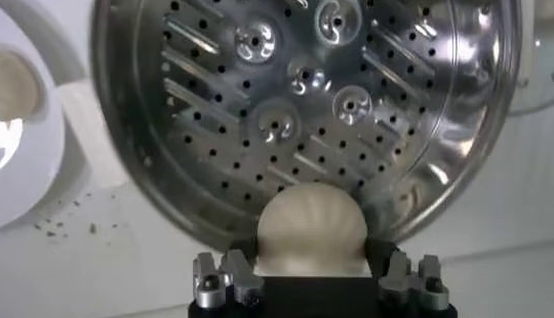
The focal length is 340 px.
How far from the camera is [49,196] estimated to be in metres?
0.46

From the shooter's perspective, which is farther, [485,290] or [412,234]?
[485,290]

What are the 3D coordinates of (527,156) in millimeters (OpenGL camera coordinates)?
(402, 4, -513)

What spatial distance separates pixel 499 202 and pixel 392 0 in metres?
0.42

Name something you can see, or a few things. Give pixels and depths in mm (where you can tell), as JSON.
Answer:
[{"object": "perforated tray", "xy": [302, 89], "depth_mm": 302}, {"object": "baozi", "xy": [311, 231]}]

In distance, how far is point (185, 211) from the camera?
25.7 centimetres

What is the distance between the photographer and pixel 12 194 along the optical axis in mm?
441

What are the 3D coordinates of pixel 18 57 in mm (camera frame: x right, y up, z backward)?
(-286, 112, -389)

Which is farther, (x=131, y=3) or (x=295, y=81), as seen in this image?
(x=295, y=81)

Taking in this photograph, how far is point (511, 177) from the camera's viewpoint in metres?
0.52

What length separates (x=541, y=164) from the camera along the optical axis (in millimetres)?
520

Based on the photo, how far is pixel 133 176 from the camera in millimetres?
237

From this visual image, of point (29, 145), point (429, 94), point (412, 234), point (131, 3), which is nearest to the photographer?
point (131, 3)

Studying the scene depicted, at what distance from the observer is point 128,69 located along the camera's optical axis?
26.4 cm

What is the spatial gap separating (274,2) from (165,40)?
0.313 ft

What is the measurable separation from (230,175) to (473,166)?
0.695 feet

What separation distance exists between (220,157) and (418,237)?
38.9cm

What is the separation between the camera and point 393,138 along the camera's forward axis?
319 mm
